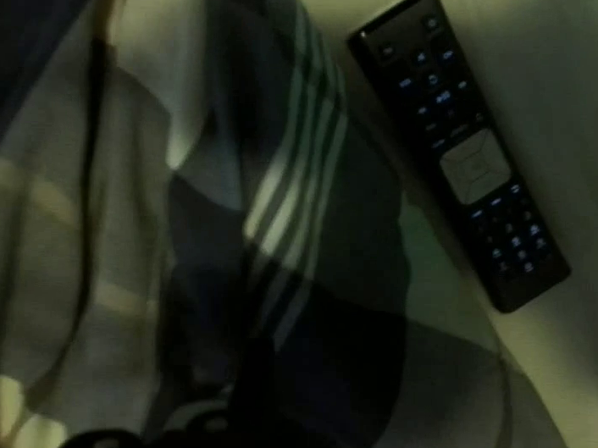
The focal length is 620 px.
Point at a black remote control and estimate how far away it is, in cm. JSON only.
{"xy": [463, 154], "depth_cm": 34.2}
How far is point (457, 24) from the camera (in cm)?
33.0
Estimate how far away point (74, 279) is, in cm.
25.0
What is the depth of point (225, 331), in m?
0.26
